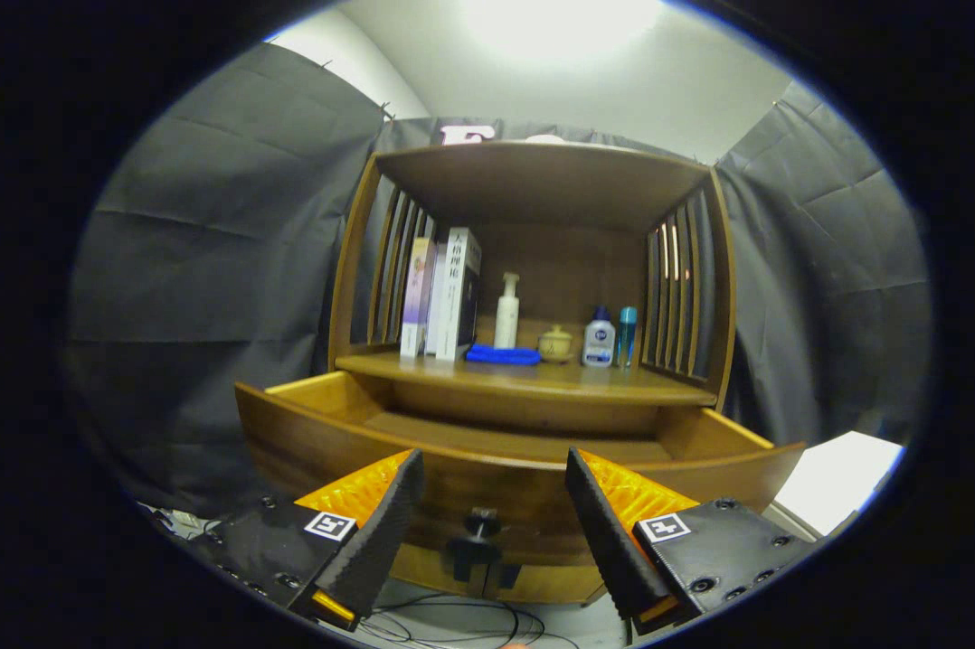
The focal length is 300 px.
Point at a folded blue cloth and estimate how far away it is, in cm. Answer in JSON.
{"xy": [503, 355], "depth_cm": 52.6}
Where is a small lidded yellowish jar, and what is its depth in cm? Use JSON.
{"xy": [555, 343], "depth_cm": 58.3}
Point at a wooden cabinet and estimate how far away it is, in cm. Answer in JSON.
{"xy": [542, 271], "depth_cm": 67.8}
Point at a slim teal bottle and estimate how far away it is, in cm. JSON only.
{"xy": [628, 334], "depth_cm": 56.9}
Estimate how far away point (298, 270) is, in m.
0.773
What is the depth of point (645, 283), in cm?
63.5
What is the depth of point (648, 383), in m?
0.393
